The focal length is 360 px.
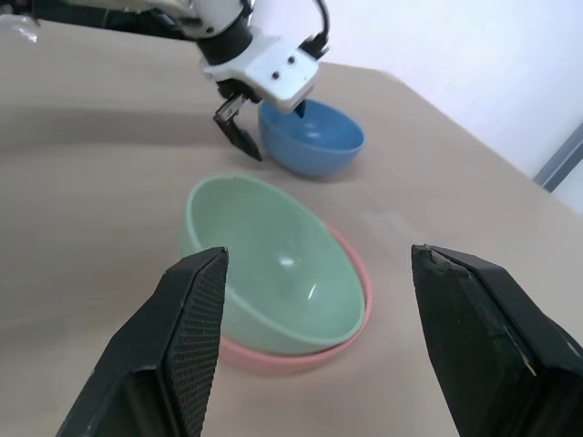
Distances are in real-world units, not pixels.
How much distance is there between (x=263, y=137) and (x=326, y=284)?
20.4 centimetres

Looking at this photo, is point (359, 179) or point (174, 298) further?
point (359, 179)

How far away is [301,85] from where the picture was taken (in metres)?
0.311

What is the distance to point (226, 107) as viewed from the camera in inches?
13.90

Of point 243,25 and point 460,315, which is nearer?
point 460,315

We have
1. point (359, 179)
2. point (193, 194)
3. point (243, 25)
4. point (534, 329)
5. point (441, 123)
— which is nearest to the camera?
point (534, 329)

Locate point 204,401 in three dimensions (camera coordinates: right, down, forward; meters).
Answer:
(-0.018, 0.039, 0.077)

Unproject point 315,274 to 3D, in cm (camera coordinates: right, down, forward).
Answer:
(2.3, 4.4, 28.5)

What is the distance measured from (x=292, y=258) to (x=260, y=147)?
0.185 metres

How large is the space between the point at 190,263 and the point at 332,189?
35.1cm

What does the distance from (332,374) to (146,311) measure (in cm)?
21.0

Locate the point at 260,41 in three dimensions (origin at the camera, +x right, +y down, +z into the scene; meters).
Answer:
(-0.024, -0.159, 0.320)

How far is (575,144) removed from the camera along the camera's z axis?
2.733ft

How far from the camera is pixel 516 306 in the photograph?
0.064 m

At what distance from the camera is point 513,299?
0.065 m

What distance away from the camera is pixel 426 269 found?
0.091 m

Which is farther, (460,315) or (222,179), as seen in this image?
(222,179)

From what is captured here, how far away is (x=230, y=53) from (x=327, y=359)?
0.264 meters

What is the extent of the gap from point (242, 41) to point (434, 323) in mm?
300

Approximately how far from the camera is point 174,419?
0.061 metres

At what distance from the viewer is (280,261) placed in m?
0.290

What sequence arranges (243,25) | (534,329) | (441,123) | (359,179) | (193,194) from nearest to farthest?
(534,329) → (193,194) → (243,25) → (359,179) → (441,123)

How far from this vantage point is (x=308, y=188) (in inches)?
16.20
